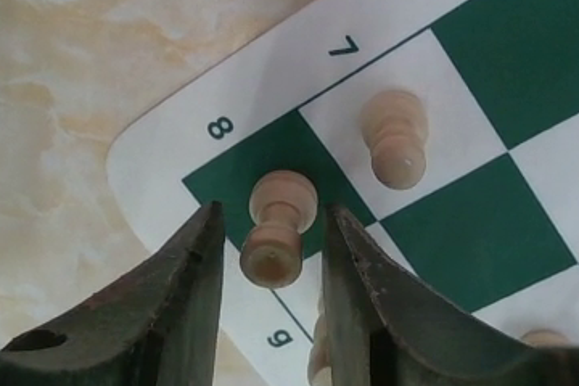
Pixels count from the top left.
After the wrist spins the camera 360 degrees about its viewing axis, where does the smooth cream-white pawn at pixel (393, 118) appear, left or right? right
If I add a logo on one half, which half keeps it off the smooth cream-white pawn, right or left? left
